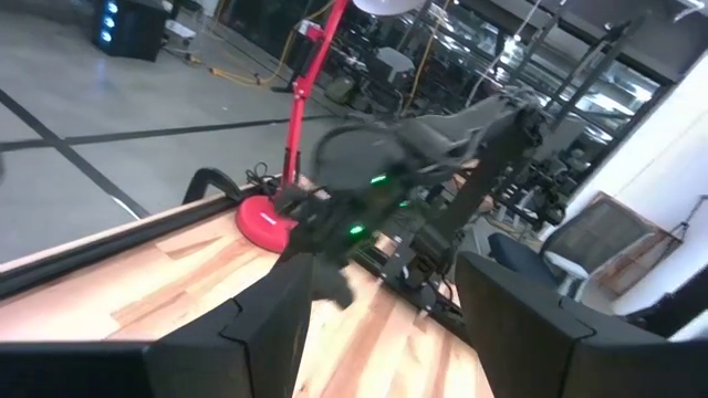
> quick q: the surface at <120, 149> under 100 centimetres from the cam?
no
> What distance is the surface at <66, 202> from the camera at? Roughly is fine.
approximately 157 centimetres
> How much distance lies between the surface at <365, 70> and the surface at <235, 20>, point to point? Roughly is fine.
approximately 220 centimetres
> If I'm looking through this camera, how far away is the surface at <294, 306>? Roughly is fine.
approximately 8 centimetres
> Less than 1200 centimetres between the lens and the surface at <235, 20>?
yes
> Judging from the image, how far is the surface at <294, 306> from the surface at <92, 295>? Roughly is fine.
approximately 45 centimetres
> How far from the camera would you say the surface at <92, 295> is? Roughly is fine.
approximately 41 centimetres
